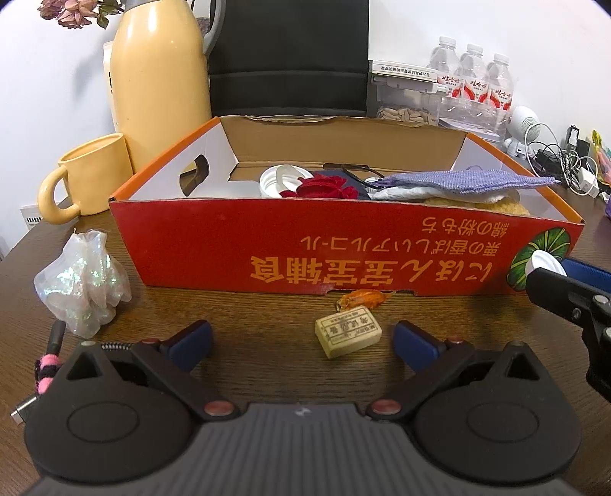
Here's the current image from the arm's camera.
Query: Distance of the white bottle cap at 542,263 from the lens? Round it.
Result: 11 cm.
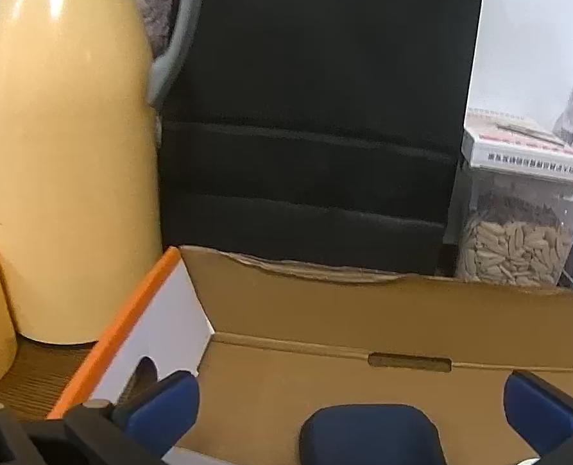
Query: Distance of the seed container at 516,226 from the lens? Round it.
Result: 37 cm.
